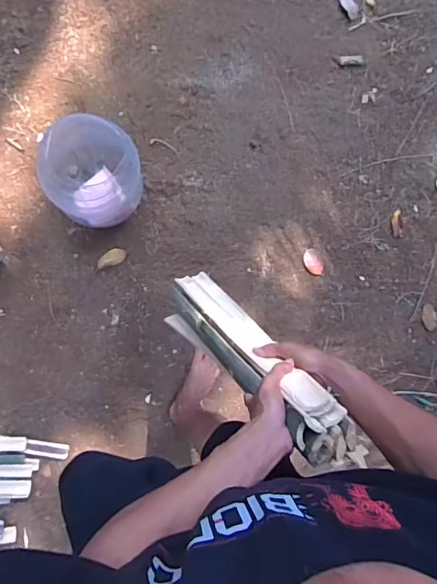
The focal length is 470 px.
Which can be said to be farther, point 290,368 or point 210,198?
point 210,198

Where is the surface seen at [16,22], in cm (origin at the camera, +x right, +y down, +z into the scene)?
(-61.1, -81.5, 140.9)

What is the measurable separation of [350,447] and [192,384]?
0.897 metres

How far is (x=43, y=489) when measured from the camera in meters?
1.387

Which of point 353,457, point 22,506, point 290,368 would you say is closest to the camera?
point 353,457

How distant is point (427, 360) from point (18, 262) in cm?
131.7

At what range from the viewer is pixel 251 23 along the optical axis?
1.437 m

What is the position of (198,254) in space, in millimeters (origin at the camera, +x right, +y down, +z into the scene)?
(-63, -115, 1435)

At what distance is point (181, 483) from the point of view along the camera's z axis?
1.589 ft

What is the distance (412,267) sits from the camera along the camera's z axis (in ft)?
4.916

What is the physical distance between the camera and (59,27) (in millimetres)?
1411

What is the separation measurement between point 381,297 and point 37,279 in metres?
1.062

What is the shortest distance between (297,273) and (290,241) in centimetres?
10.3

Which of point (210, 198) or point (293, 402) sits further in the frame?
point (210, 198)

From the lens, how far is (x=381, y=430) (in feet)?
1.784

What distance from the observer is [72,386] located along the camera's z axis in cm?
140.7

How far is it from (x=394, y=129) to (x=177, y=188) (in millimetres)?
727

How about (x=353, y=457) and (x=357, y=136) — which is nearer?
(x=353, y=457)

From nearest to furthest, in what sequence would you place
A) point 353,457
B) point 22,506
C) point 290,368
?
point 353,457 < point 290,368 < point 22,506

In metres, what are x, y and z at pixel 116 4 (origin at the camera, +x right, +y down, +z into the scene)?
(-0.311, -0.879, 1.427)

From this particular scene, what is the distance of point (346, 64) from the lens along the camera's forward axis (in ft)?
4.814

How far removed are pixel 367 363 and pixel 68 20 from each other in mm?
1399

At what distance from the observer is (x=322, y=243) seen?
4.827 feet
